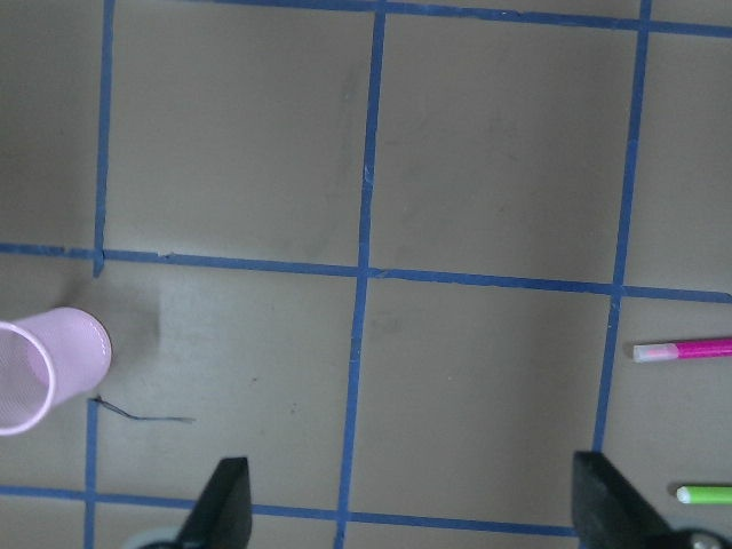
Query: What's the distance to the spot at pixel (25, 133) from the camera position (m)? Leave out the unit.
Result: 0.487
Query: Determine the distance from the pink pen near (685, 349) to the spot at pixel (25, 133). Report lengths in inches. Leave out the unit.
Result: 25.2
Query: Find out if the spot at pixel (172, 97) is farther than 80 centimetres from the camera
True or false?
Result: False.
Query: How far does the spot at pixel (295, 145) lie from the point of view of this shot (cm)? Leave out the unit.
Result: 48.7
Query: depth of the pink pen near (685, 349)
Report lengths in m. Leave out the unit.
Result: 0.490
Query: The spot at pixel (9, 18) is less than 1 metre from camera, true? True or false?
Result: True.
